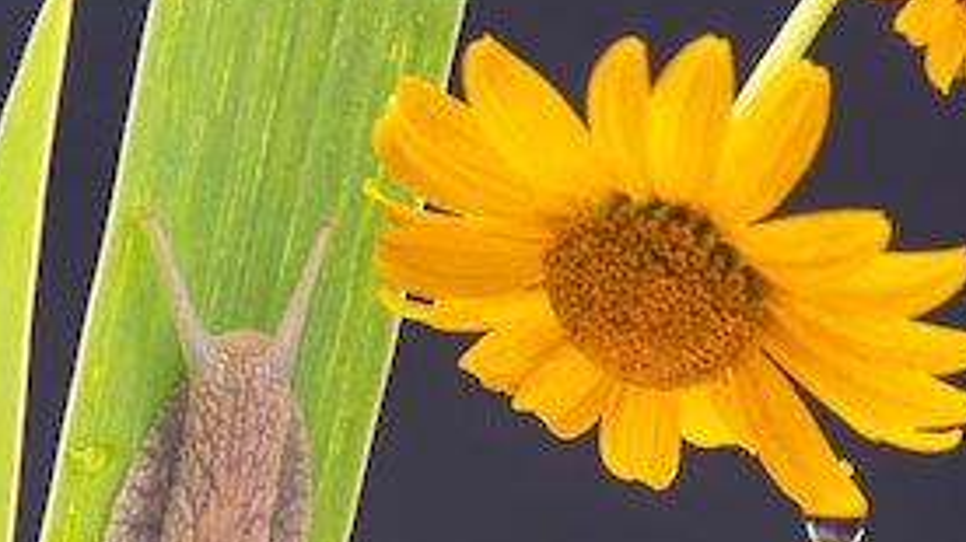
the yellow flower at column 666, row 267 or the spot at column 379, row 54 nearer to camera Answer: the yellow flower at column 666, row 267
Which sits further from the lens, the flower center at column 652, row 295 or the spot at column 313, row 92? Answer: the spot at column 313, row 92
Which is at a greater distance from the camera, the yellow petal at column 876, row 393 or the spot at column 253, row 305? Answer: the spot at column 253, row 305
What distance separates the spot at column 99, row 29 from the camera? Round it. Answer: 46 cm
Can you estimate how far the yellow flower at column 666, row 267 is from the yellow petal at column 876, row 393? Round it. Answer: 2 cm
